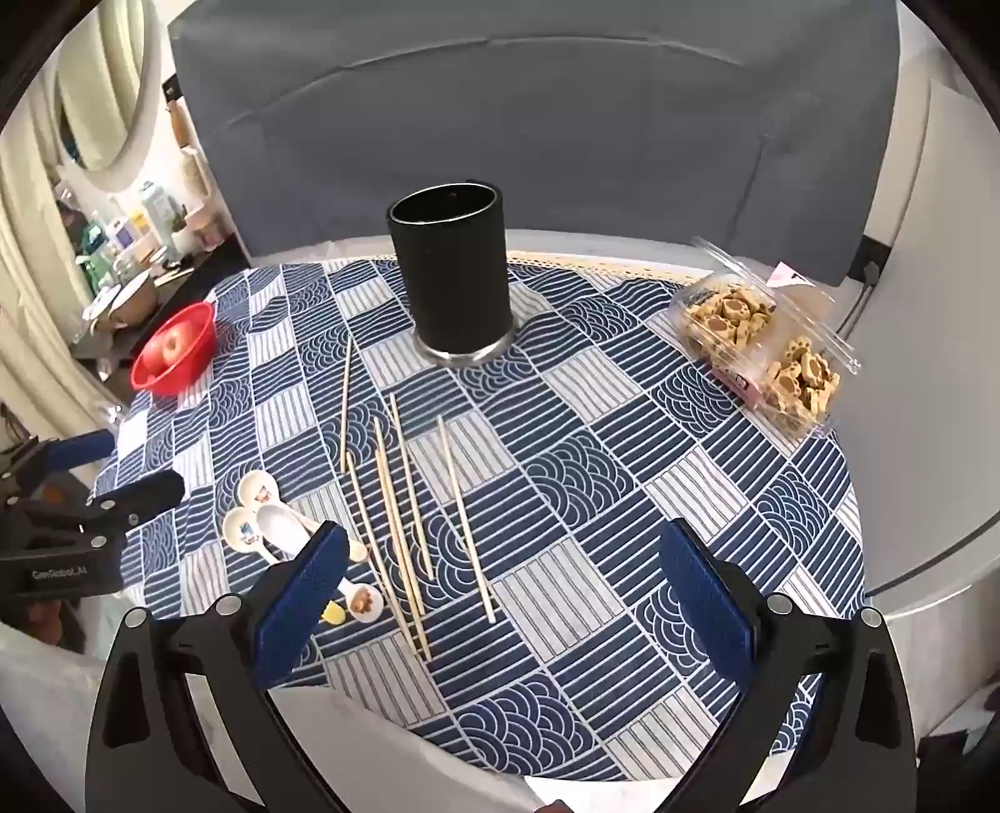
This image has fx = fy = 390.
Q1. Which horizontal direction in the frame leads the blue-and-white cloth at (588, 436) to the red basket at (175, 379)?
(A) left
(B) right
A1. (A)

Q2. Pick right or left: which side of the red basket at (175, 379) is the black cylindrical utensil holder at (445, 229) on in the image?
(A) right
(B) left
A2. (A)

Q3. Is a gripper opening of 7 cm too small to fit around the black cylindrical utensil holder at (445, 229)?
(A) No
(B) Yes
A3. (B)

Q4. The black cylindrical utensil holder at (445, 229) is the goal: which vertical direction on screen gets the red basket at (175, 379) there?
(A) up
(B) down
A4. (A)

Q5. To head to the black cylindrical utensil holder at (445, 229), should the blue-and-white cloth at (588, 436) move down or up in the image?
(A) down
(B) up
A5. (B)

